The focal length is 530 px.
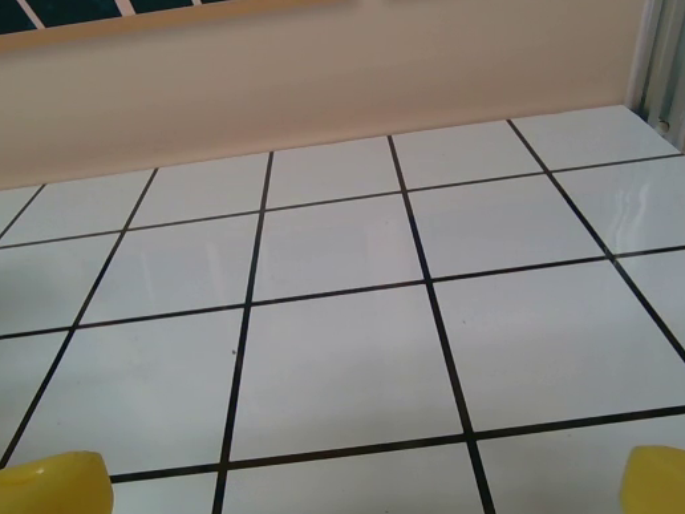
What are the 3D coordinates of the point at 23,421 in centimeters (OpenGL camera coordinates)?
(-15.0, -7.7, -24.4)

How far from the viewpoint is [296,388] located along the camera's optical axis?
23.7 centimetres

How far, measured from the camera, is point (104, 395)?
0.819ft

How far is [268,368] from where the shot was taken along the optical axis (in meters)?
0.249

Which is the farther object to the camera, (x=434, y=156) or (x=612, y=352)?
(x=434, y=156)

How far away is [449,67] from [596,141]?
0.140 m

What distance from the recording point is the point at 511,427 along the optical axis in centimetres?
20.5

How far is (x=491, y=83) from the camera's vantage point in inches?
18.26

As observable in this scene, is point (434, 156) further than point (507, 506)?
Yes

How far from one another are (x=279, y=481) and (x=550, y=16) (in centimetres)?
41.9

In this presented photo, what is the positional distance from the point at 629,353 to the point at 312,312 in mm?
153

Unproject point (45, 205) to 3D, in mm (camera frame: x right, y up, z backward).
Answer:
(-239, 41, -427)

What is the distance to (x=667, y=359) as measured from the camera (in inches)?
8.70

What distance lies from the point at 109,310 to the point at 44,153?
0.832ft

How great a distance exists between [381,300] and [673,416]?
14.1cm

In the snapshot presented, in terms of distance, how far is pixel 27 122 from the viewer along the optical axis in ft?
1.529

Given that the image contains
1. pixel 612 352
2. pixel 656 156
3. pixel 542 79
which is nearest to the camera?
pixel 612 352

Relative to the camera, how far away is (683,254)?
275mm

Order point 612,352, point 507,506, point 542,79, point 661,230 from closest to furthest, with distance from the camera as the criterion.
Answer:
1. point 507,506
2. point 612,352
3. point 661,230
4. point 542,79

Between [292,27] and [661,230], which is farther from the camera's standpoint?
[292,27]

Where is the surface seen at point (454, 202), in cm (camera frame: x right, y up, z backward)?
(7.4, 3.6, -34.7)

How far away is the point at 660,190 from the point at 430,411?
0.734 feet

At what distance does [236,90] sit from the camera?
0.458 meters
